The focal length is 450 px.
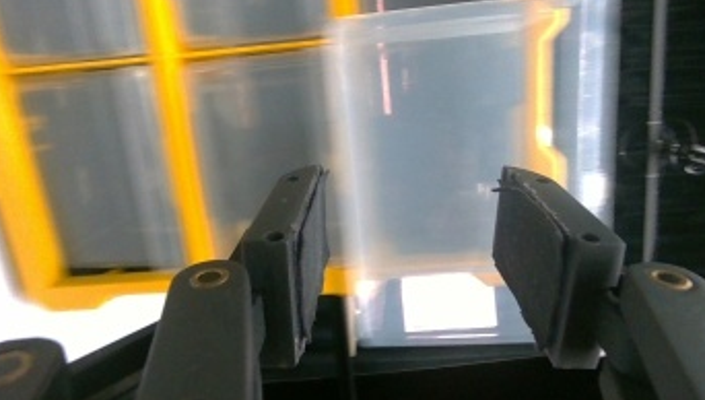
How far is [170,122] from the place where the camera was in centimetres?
24.0

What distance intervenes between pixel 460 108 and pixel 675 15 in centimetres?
207.0

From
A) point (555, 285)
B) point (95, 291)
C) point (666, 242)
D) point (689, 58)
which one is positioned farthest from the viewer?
point (666, 242)

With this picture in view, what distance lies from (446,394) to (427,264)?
3.670 feet

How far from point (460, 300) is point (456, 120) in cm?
10.0

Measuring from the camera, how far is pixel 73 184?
0.262 metres

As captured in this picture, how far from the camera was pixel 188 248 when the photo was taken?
259 mm

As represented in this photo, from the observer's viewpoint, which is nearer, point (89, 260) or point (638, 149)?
point (89, 260)

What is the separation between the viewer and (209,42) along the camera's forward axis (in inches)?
9.21

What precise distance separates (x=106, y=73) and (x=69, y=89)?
0.078 ft

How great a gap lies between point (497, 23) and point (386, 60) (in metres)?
0.057

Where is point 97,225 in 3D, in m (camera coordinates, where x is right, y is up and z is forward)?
(-0.147, -0.015, 0.267)

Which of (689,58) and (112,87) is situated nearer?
(112,87)

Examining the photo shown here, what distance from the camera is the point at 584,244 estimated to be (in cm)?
7.2

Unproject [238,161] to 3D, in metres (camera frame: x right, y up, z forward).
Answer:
(-0.062, 0.021, 0.249)

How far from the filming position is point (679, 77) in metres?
1.766

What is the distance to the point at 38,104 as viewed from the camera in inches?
9.85

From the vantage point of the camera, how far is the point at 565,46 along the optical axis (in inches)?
8.27

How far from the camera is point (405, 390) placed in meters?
1.219

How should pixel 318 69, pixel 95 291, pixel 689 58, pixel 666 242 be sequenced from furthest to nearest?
pixel 666 242 → pixel 689 58 → pixel 95 291 → pixel 318 69

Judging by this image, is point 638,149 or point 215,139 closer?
point 215,139

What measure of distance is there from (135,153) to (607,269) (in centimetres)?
24.3

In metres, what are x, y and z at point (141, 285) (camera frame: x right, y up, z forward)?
(-0.120, -0.049, 0.264)
